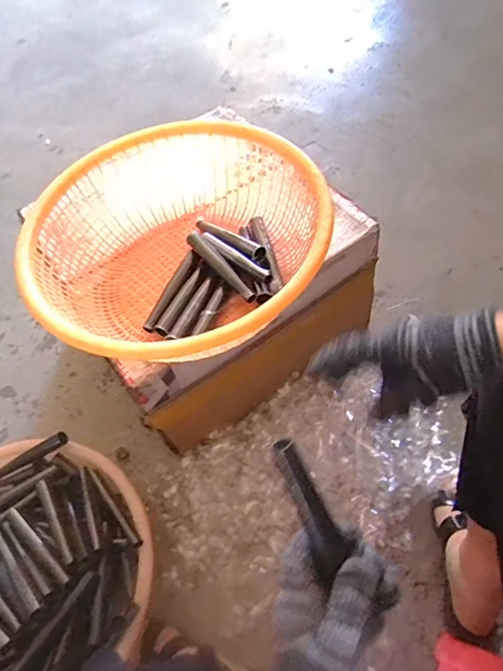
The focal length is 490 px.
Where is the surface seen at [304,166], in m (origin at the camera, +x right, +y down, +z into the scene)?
(0.073, -0.232, 0.662)

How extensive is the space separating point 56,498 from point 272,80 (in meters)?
1.298

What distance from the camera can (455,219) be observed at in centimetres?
114.1

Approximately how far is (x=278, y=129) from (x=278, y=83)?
0.205 m

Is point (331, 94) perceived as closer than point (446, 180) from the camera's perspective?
No

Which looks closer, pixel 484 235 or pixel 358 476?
pixel 358 476

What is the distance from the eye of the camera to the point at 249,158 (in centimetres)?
74.0

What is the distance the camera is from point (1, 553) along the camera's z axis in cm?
67.7

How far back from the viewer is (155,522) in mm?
813

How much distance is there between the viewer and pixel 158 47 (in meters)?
1.596

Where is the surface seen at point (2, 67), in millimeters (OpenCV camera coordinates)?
(-867, -936, 1679)

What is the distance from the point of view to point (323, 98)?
1.408 m

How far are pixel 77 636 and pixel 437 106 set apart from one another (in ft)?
5.041

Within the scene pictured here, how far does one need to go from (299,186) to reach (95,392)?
57.8 cm

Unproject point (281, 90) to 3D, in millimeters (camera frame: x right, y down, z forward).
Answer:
(88, -722, 1421)

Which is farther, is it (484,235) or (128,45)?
(128,45)

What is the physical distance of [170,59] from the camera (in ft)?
5.124

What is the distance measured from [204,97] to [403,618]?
56.84 inches

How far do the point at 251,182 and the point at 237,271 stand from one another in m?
0.169

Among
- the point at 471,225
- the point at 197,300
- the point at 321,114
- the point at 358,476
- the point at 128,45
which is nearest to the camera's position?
the point at 197,300

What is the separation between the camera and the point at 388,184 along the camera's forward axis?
119.6 centimetres

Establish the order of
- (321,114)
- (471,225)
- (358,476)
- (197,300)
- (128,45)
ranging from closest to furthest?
(197,300) < (358,476) < (471,225) < (321,114) < (128,45)

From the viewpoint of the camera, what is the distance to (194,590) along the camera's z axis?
786mm
